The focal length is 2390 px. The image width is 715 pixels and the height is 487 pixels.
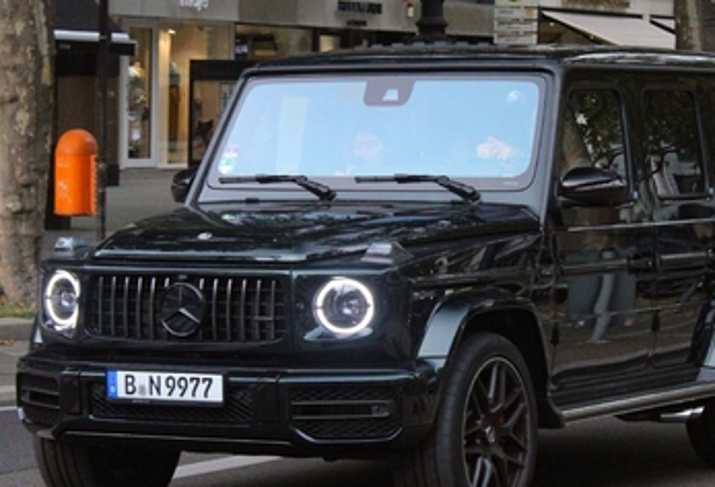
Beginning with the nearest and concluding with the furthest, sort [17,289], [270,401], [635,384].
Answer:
[270,401] < [635,384] < [17,289]

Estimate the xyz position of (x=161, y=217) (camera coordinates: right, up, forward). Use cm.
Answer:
(-75, 10, 915)

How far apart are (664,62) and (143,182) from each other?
3060 cm

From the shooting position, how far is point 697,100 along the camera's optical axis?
10.6m

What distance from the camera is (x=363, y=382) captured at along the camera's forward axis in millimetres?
8150

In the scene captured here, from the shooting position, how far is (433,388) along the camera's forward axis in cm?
823

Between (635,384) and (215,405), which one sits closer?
(215,405)

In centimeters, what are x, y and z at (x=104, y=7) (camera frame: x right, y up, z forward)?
(-218, 203, 2054)

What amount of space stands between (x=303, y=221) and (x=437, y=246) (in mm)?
567

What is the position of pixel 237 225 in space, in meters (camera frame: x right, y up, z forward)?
(-0.44, 0.06, 8.78)

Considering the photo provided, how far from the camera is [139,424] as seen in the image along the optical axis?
27.6 ft

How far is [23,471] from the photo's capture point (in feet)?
34.2

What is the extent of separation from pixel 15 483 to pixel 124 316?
1821 millimetres

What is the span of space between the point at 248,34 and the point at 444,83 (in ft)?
119

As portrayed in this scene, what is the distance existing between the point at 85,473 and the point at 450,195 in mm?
1757

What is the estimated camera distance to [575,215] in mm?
9393

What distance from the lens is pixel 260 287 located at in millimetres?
8268

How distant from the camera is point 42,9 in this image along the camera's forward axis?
58.5 feet

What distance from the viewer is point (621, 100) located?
995cm

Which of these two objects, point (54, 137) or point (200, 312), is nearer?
point (200, 312)

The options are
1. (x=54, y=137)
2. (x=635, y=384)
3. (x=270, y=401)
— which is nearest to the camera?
(x=270, y=401)

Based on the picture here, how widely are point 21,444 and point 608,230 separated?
3.26 m

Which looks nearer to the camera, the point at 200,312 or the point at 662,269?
the point at 200,312
